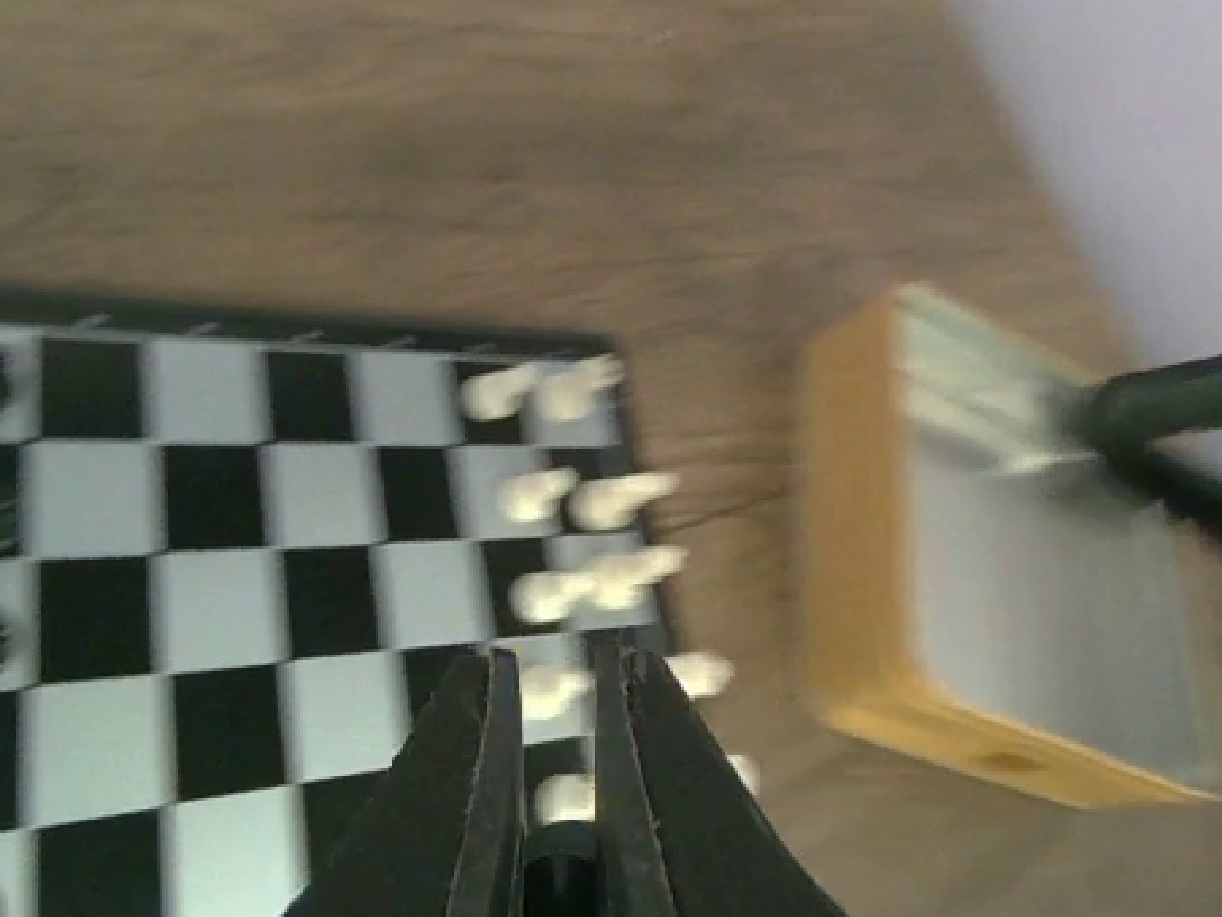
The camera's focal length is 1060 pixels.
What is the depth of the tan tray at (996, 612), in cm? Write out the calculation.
Actual size ≈ 19.6 cm
Edge pixels: (1012, 336), (1012, 785)
Apparent size = 785 - 336 = 449 px
Distance from the camera = focal length * actual size / apparent size = 1060 * 19.6 / 449 = 46.3 cm
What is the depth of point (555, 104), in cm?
47.2
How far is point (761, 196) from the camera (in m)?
0.525
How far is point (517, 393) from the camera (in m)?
0.367
